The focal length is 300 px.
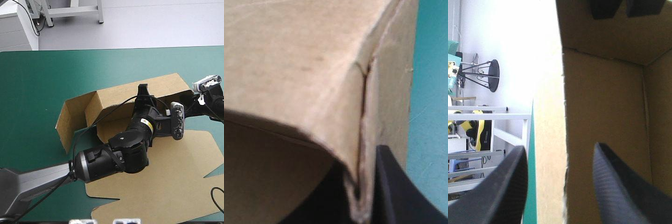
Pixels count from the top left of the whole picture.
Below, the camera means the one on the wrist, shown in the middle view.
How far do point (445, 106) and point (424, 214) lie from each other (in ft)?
0.697

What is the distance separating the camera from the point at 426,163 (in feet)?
0.807

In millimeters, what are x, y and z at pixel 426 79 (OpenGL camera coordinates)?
(88, 31, -288)

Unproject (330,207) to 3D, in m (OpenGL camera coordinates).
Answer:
(-0.001, -0.024, -0.079)

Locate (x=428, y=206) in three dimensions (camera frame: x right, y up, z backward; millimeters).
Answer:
(24, -24, -79)

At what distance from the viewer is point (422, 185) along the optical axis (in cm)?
23.9

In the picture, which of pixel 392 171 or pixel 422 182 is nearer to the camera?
pixel 392 171

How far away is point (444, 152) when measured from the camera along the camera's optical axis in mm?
248

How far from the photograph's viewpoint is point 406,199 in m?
0.082

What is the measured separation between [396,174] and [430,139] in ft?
0.565

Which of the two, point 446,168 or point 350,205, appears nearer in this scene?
point 350,205

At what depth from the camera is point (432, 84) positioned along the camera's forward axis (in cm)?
28.4

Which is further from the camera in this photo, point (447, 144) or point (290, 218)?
point (447, 144)

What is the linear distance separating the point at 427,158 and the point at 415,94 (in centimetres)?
6.5

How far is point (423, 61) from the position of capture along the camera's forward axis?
29.9 cm

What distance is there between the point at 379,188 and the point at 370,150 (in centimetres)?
1.1

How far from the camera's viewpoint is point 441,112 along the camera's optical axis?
0.877 feet

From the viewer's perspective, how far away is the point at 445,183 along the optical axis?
0.774 ft

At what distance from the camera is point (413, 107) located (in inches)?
10.81
